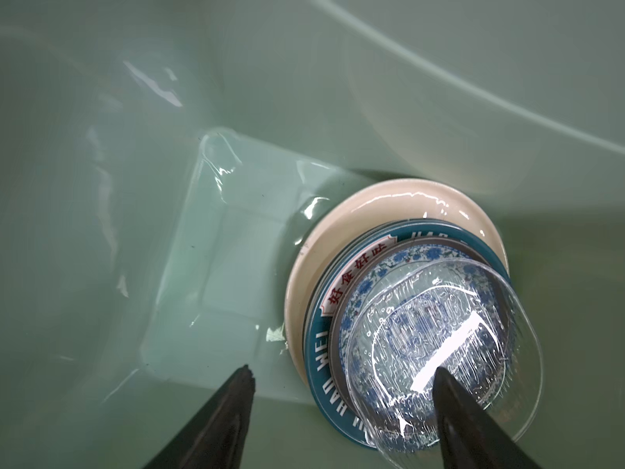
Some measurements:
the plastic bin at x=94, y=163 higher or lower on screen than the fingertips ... higher
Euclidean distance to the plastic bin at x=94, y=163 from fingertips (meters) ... 0.145
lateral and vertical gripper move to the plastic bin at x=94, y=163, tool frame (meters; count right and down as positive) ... (-0.118, -0.058)
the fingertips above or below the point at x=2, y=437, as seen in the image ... above
